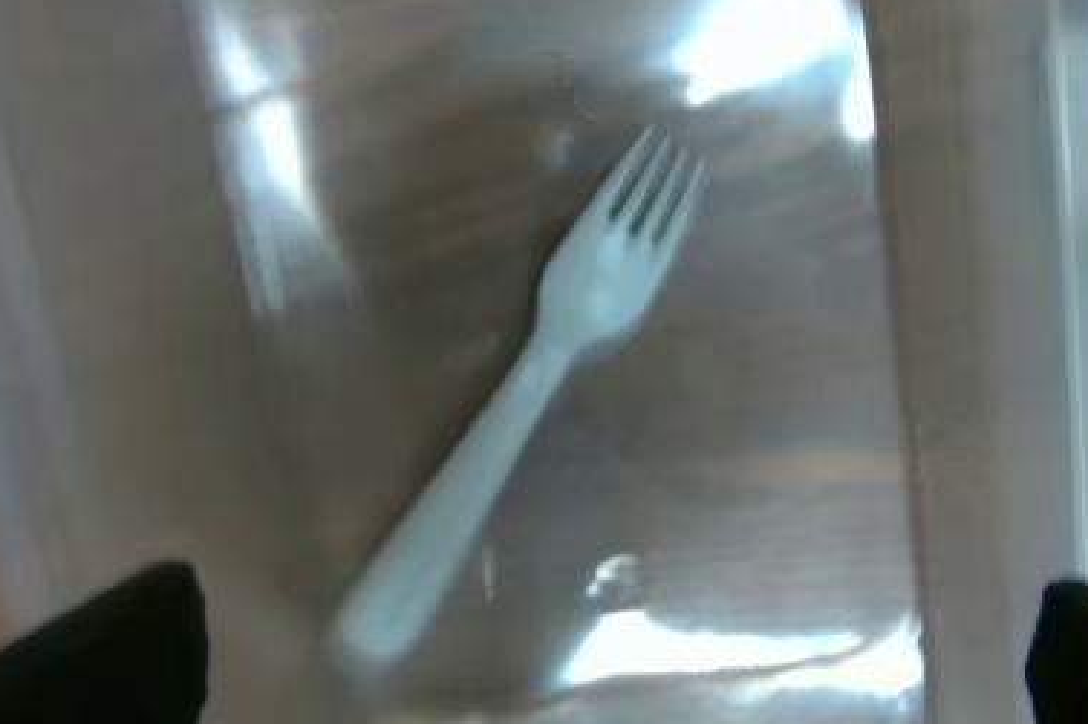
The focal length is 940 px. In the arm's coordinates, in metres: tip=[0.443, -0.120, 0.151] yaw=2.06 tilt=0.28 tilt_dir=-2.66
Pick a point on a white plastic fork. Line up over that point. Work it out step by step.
White plastic fork: at (604, 275)
Going straight down, the gripper lands at: (618, 303)
Error right in the image ≈ -0.004 m
Error up in the image ≈ 0.008 m
Image right, in the arm's axes = (cos(yaw), sin(yaw)) = (cos(2.06), sin(2.06)) = (-0.470, 0.883)
Image up, in the arm's axes = (-sin(yaw), cos(yaw)) = (-0.883, -0.470)
Move = error right × image right + error up × image up = -0.004 × (-0.470, 0.883) + 0.008 × (-0.883, -0.470) = (-0.005, -0.007) m
New position = tip + move = (0.443, -0.120) + (-0.005, -0.007) = (0.438, -0.127) m
Distance to move = √((-0.005)² + (-0.007)²) = 0.009 m
Lined up to begin with (within 0.02 m)? 0.009 < 0.02, so yes
